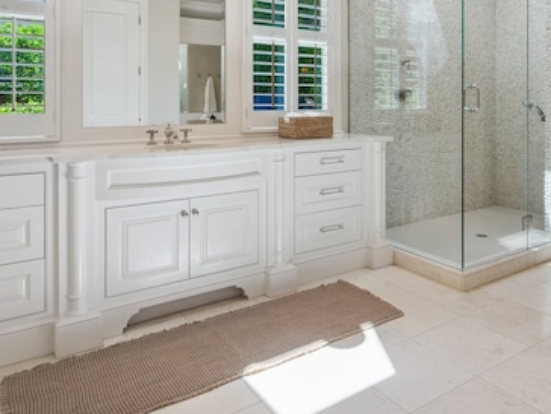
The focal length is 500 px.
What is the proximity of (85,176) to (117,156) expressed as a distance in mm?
169

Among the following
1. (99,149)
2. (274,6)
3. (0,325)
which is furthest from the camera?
(274,6)

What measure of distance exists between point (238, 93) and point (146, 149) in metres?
0.83

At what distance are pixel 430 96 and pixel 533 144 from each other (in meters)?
0.88

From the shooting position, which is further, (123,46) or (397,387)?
(123,46)

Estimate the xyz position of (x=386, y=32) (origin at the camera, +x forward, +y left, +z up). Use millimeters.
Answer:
(3538, -816, 1278)

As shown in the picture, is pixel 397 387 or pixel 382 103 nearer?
pixel 397 387

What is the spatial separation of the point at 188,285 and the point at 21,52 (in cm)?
142

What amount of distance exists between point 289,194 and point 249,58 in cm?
95

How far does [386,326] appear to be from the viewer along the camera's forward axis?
253 centimetres

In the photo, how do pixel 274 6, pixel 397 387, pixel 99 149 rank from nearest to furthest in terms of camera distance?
pixel 397 387 < pixel 99 149 < pixel 274 6

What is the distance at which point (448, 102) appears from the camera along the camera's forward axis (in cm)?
341

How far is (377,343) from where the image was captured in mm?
2367

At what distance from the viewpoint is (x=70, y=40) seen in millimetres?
2733

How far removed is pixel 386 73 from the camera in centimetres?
357

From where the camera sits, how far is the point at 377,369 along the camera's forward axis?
7.02ft

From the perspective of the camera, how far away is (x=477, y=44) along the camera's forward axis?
11.5 ft

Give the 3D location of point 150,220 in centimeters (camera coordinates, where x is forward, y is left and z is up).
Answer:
(264, 61, -6)

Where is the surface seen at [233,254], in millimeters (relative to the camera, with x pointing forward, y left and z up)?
(2911, 222, -261)

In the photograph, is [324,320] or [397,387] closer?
[397,387]

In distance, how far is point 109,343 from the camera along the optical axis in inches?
101

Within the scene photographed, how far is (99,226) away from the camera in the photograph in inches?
99.3

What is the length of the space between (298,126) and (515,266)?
5.68 feet
